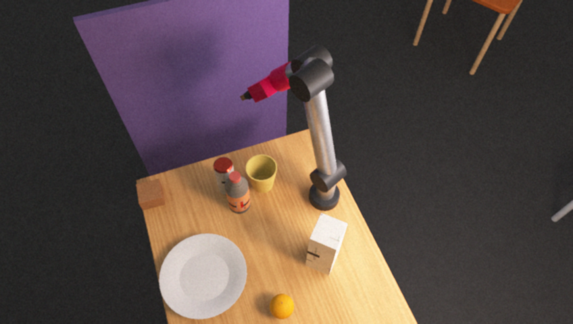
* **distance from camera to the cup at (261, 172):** 132 cm
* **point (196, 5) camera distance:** 125 cm
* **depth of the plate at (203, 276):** 116 cm
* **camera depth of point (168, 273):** 115 cm
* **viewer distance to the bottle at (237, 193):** 116 cm
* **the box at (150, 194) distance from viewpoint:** 124 cm
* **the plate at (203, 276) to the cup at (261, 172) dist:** 35 cm
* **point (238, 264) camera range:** 117 cm
